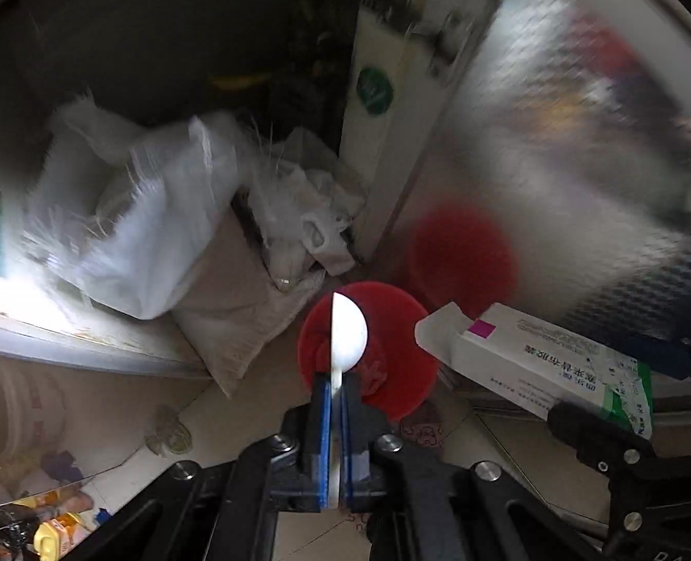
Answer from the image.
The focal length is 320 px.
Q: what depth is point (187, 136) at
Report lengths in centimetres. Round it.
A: 19
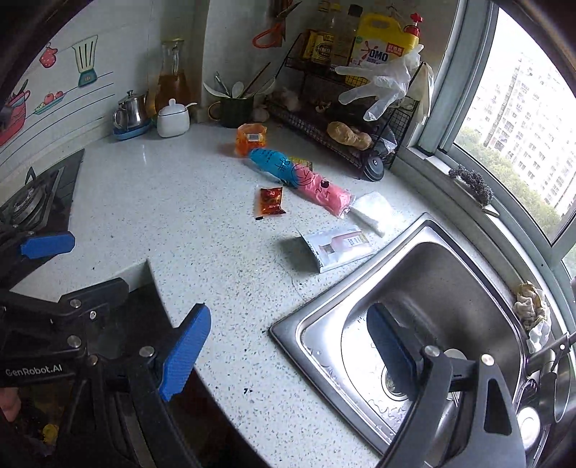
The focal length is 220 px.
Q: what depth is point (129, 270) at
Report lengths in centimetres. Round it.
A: 22
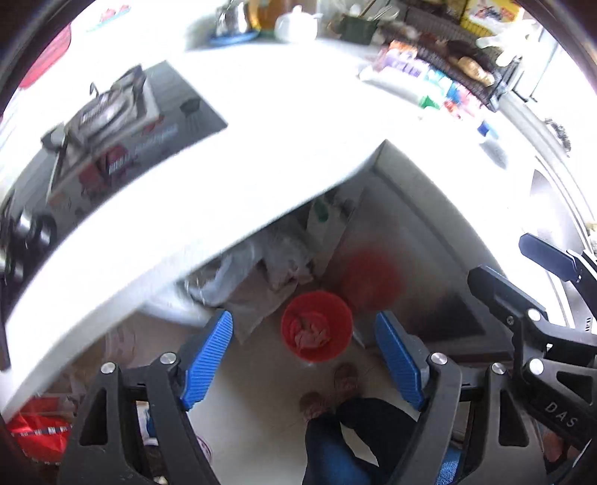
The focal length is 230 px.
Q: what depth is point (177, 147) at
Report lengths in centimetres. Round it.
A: 18
